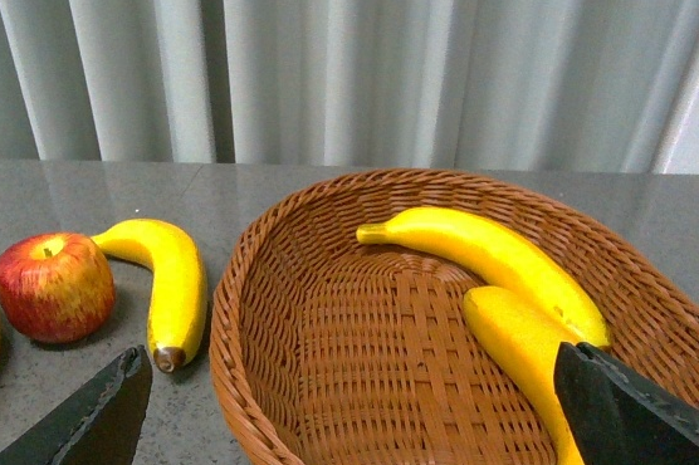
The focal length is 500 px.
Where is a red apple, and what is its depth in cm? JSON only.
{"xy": [54, 288], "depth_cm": 31.2}
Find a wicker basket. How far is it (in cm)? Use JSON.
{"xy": [362, 399], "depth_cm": 28.2}
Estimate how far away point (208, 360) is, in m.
0.33
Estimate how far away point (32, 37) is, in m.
0.58
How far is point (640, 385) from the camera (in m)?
0.08
